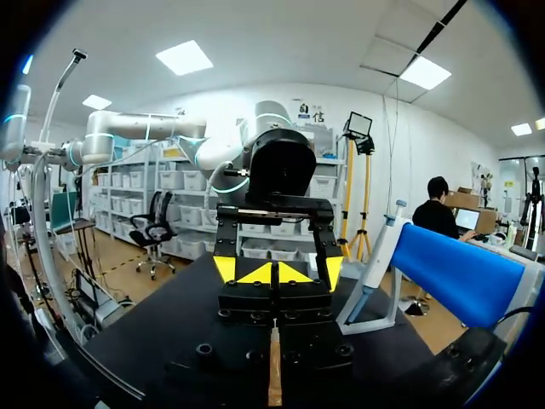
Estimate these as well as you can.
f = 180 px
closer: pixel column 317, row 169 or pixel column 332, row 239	pixel column 332, row 239
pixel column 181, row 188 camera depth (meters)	2.06
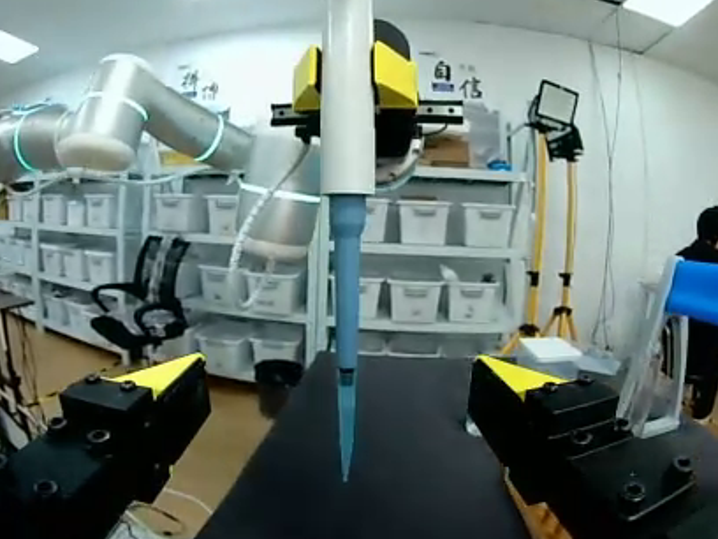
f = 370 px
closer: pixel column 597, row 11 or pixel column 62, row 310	pixel column 597, row 11
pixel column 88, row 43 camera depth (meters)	2.24
